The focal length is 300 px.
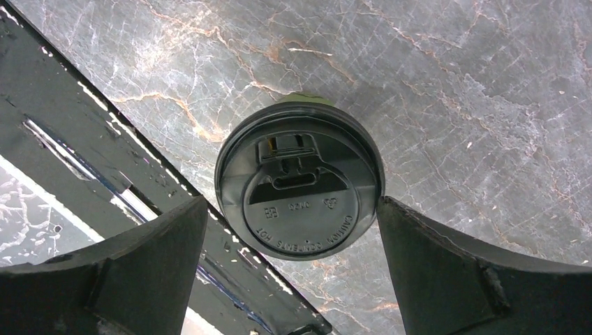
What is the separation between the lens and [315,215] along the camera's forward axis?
0.156 m

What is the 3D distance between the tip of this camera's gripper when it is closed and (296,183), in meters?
0.010

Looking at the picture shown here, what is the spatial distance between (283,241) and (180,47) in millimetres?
173

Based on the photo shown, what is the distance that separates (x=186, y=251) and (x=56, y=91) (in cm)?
22.7

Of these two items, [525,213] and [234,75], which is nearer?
[234,75]

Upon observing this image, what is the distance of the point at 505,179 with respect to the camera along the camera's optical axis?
26.9 centimetres

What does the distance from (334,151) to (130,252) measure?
9.1cm

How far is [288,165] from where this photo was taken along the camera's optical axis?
5.72 inches

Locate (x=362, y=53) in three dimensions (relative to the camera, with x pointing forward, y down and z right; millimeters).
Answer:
(230, -88, 52)

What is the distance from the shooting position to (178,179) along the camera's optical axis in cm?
28.5

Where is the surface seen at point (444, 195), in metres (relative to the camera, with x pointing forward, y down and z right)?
(0.279, 0.025, 0.139)

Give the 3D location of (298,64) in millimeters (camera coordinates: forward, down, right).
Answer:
(236, -81, 3)

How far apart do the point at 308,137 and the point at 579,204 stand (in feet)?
0.968

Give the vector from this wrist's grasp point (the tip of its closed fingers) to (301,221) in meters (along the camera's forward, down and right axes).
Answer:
(0.008, 0.011, 0.005)

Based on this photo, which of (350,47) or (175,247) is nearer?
(175,247)

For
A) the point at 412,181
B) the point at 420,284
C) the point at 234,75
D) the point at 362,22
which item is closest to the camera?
the point at 420,284

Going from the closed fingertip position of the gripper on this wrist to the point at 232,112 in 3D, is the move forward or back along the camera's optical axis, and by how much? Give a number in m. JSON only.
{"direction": "forward", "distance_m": 0.105}

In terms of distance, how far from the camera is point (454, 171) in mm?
268

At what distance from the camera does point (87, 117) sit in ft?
0.856

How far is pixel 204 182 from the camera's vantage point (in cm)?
28.5

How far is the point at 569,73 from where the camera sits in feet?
0.752

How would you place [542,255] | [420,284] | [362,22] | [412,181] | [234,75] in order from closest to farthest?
[420,284], [362,22], [234,75], [412,181], [542,255]

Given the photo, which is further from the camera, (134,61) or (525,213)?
(525,213)

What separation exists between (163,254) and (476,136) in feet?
0.841

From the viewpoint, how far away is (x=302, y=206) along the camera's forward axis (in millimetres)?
154

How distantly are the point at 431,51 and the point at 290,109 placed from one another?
149 millimetres

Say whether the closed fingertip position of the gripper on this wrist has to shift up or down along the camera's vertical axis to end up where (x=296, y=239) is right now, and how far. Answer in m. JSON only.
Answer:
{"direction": "down", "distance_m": 0.022}
